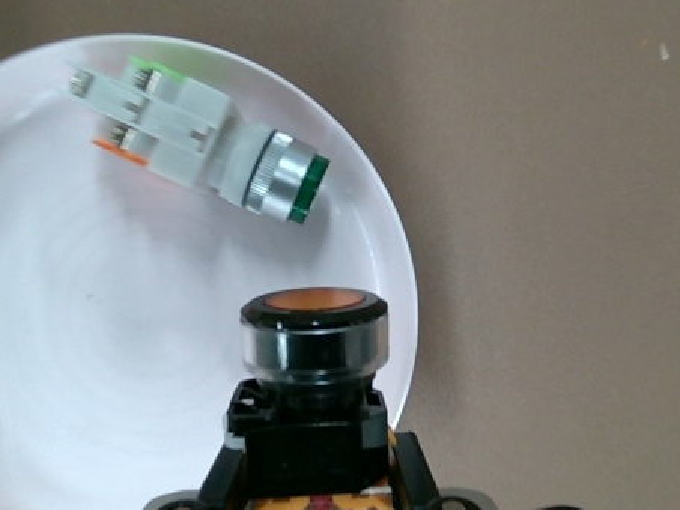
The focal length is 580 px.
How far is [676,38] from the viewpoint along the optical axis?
21.1cm

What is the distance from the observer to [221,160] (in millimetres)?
176

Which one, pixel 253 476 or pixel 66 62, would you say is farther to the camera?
pixel 66 62

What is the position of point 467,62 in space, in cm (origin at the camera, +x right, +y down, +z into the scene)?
(4.6, -7.0, 20.9)

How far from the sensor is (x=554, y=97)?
8.29 inches

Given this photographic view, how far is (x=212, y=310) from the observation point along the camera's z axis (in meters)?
0.206

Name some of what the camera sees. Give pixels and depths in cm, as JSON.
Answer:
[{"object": "switch", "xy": [315, 384], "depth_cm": 12.5}]

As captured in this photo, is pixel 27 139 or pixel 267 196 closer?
pixel 267 196

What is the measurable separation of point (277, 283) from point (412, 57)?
0.094 meters

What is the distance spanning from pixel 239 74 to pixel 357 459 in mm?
127

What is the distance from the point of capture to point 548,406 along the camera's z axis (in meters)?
0.215

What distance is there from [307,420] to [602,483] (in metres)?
0.148

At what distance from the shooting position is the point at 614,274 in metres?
0.214

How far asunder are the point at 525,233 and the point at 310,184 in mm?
85

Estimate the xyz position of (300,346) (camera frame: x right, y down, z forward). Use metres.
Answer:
(-0.008, 0.019, 0.124)

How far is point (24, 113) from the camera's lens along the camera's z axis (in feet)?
0.646

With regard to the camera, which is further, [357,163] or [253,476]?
[357,163]

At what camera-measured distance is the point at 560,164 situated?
0.695ft
